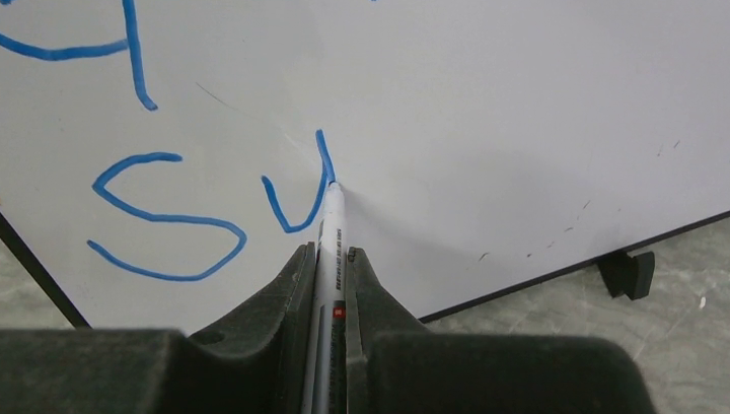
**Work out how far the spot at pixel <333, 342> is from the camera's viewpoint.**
roughly 4.1 inches

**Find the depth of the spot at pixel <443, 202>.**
roughly 8.5 inches

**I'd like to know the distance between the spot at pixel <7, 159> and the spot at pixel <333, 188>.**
roughly 4.5 inches

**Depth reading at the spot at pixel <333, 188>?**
roughly 7.3 inches

